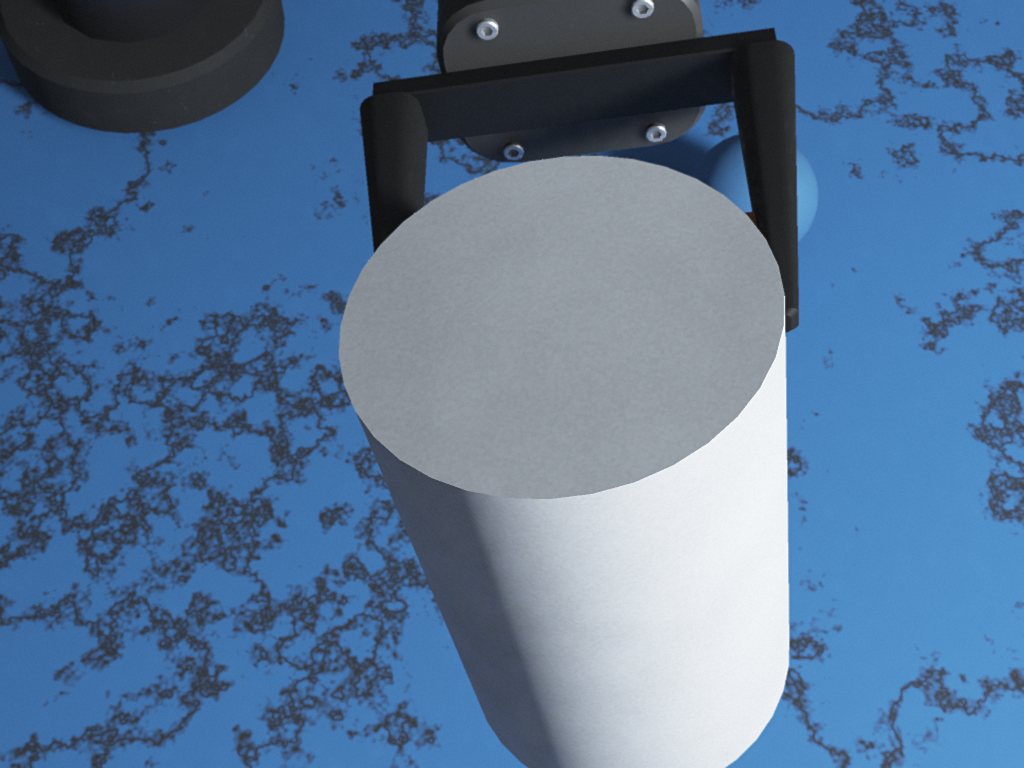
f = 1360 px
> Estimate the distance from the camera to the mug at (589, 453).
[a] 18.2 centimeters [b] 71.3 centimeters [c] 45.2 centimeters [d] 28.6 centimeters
[a]
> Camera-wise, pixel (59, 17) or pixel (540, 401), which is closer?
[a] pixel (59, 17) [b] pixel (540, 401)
[b]
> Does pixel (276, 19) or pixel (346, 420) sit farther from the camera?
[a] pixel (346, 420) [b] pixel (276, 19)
[b]
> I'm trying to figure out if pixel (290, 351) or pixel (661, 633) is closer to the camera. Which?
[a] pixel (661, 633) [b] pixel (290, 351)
[a]
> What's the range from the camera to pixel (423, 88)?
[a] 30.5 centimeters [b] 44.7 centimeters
[a]
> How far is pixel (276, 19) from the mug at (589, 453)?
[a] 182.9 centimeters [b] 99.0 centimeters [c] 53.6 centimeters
[c]
